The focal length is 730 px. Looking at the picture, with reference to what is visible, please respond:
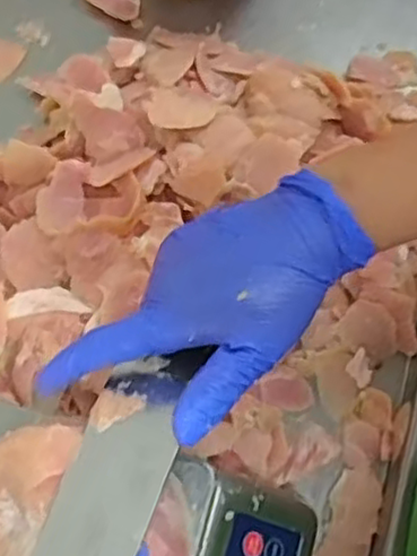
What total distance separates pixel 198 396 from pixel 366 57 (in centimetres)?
42.6

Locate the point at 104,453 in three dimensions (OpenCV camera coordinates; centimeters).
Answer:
(-4.8, 8.2, 33.8)

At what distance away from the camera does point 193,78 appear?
60.4 centimetres

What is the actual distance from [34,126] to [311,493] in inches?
15.13

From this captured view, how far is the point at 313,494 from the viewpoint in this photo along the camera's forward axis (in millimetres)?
525

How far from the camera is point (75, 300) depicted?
0.537 metres

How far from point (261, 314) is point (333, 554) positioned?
0.243m

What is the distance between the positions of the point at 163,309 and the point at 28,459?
95mm

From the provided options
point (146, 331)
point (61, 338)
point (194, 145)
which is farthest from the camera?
point (194, 145)

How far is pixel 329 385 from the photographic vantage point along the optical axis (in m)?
0.545

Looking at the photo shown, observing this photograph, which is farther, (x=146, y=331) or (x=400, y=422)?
(x=400, y=422)

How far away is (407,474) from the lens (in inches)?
19.61

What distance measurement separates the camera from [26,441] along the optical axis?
1.138ft

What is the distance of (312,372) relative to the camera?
0.550m

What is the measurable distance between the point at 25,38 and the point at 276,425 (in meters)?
0.410

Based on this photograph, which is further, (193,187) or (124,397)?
(193,187)

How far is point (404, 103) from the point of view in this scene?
59.9 centimetres

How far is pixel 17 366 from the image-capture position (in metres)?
0.499

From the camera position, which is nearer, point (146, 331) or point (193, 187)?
point (146, 331)

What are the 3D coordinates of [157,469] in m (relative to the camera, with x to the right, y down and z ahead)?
(-0.023, 0.087, 0.329)

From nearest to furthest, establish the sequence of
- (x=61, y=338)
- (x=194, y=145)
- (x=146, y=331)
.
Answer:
(x=146, y=331) → (x=61, y=338) → (x=194, y=145)

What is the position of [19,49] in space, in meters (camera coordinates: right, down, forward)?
(-0.172, -0.208, 0.673)

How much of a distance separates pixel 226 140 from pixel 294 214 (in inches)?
8.64
